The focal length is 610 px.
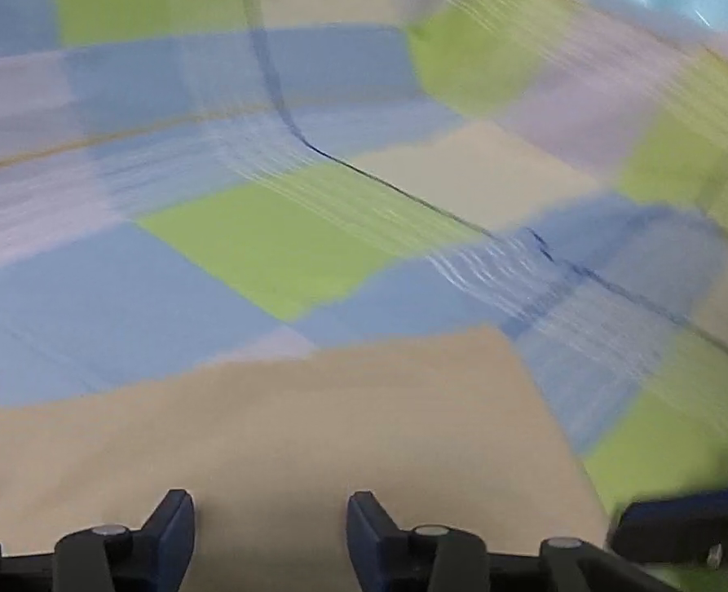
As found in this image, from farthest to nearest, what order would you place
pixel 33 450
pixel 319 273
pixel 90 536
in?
pixel 319 273
pixel 33 450
pixel 90 536

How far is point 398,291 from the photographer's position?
32.2 centimetres

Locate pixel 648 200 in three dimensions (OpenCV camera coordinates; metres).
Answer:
(0.238, -0.083, 0.460)

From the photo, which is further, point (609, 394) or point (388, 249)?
point (388, 249)

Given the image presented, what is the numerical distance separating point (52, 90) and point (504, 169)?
1.153 feet

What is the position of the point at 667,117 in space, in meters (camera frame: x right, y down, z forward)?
(0.274, -0.163, 0.476)

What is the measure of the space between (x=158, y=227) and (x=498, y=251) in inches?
8.32

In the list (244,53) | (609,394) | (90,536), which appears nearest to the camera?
(90,536)

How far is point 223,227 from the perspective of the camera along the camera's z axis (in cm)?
36.6

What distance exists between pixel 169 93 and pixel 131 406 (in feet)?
0.991

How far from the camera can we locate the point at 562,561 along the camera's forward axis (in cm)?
8.5

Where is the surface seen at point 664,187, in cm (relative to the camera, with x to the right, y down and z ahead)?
(26.1, -9.8, 47.3)

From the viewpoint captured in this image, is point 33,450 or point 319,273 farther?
point 319,273

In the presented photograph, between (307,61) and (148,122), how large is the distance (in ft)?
0.541

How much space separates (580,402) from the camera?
0.865ft

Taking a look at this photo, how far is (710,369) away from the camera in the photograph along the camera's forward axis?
29.8cm

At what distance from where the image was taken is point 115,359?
0.829 feet

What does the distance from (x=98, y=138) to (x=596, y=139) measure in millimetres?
414

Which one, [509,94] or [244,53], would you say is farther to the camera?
[509,94]

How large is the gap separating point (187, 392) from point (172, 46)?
1.052ft

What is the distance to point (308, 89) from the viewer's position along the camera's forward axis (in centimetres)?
51.2

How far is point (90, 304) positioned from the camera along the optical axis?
0.285 m

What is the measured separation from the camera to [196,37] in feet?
1.410
